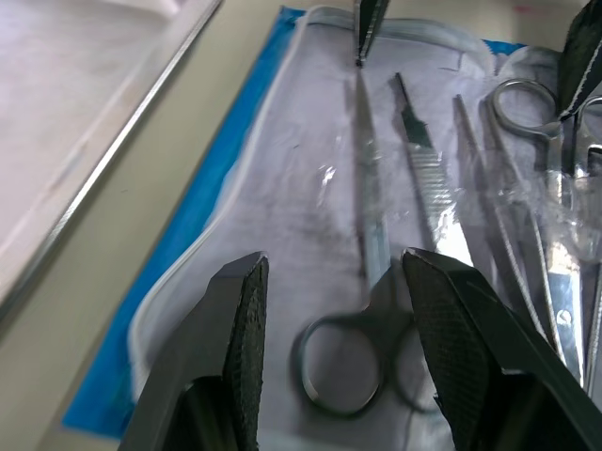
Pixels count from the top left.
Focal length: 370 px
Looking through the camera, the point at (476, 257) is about ten centimetres away.
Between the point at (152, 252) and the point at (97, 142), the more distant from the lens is the point at (97, 142).
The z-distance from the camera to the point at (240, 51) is sixteen centimetres.
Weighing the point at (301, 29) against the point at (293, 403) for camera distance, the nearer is the point at (293, 403).
